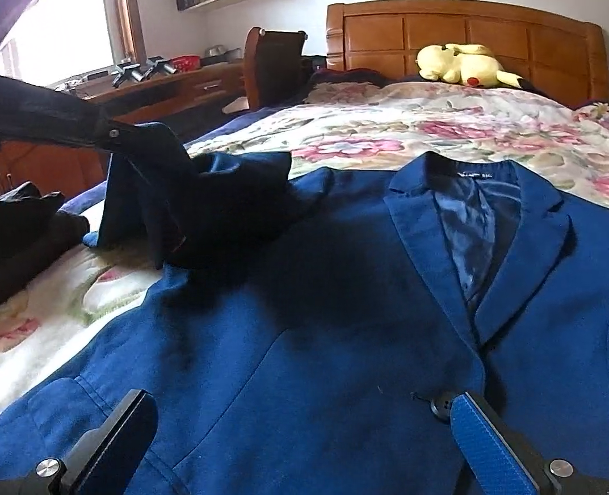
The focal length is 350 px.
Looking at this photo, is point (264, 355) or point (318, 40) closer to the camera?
point (264, 355)

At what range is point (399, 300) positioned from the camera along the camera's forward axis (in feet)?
0.75

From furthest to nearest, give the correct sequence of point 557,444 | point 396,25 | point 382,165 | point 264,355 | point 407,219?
point 396,25 → point 382,165 → point 407,219 → point 264,355 → point 557,444

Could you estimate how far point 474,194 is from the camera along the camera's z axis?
354mm

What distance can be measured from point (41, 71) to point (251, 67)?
1.03 metres

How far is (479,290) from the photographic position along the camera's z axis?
227mm

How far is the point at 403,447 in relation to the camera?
0.448 feet

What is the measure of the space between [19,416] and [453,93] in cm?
142.0

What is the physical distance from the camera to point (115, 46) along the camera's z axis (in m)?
1.42

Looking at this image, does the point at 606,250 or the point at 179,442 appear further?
the point at 606,250

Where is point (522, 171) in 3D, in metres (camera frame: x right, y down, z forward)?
(0.257, -0.099, 0.358)

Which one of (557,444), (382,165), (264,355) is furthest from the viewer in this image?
(382,165)

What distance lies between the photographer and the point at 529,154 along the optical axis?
1.815ft

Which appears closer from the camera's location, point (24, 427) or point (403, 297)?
point (24, 427)

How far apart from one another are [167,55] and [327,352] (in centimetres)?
200.8

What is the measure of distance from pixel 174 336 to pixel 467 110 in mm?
1162

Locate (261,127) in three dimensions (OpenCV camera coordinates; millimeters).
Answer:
(-114, -326, 915)

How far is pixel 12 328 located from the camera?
0.867ft

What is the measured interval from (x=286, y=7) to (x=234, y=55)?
0.43 m

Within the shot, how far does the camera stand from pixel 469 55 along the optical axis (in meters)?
1.19

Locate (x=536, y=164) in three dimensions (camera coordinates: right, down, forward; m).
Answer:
(0.377, -0.148, 0.480)

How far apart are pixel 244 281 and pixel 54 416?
166 mm

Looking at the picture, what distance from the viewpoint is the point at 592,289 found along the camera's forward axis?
0.670 ft
